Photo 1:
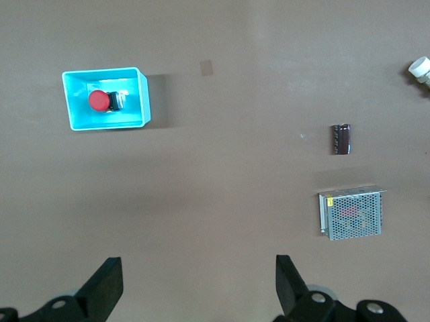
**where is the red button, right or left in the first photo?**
Left.

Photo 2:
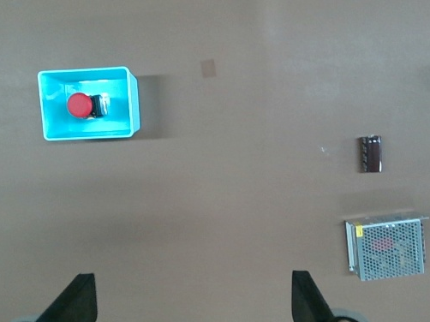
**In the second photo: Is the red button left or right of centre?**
Left.

